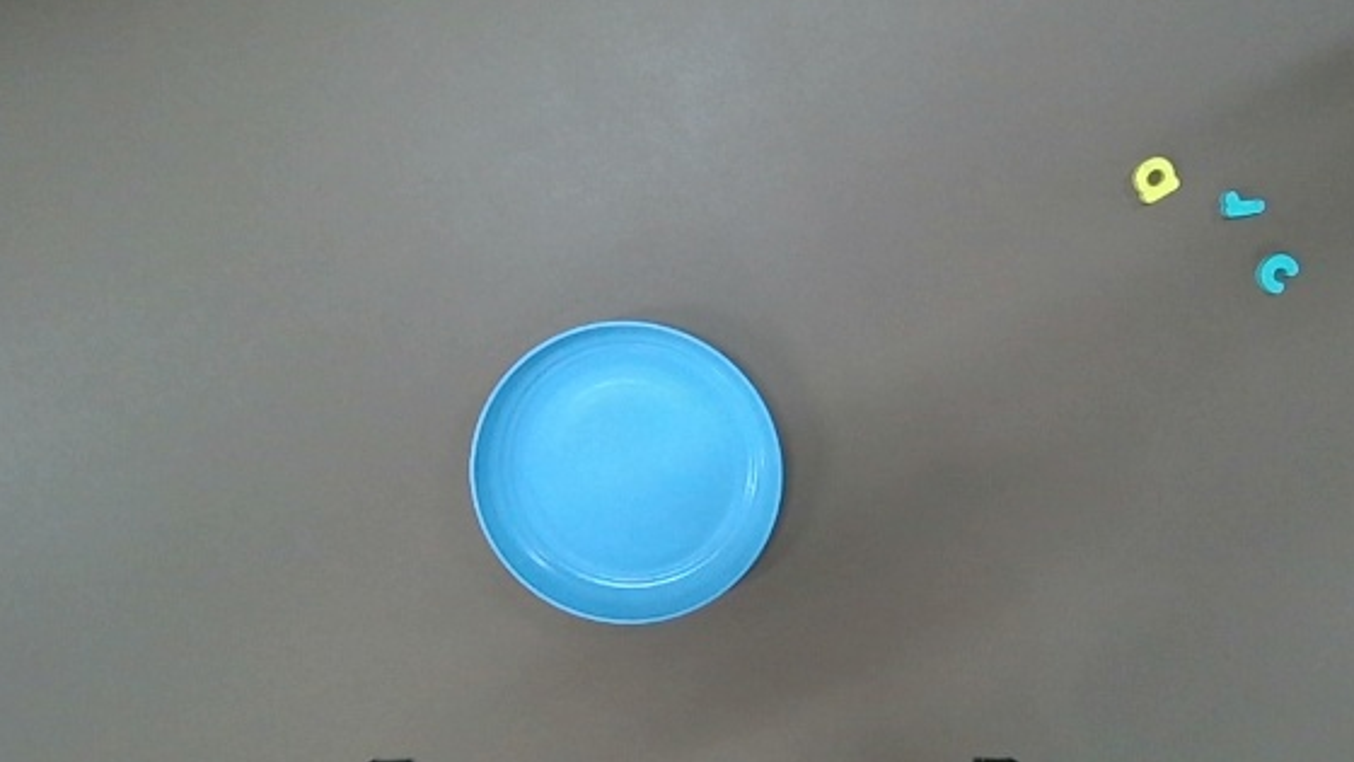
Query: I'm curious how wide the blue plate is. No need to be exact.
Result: 20 centimeters
